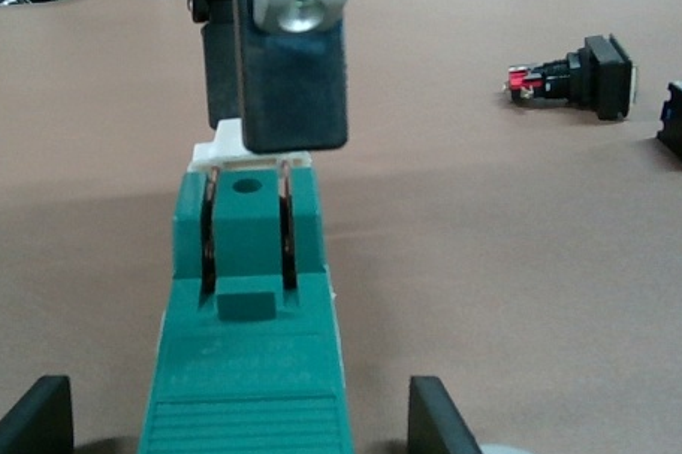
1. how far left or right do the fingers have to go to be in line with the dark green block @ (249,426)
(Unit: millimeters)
right by 5 millimetres
